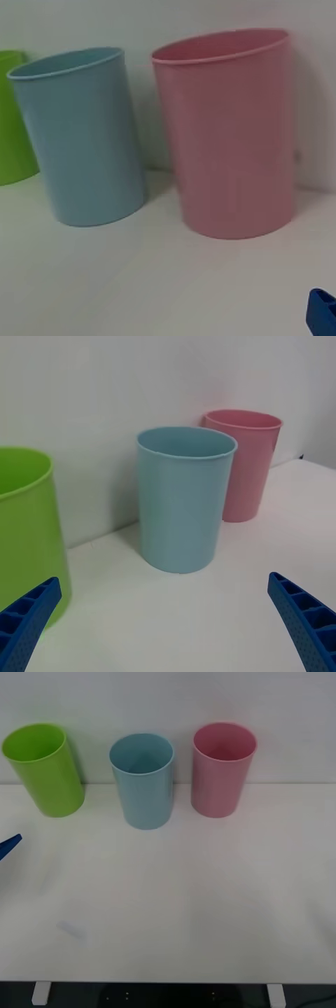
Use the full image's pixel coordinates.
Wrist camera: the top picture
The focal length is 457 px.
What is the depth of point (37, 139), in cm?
58.5
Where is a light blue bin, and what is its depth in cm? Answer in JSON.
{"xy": [84, 136], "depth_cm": 56.4}
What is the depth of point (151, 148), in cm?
74.8
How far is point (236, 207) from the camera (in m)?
0.514
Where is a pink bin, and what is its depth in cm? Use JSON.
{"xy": [228, 136], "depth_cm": 46.7}
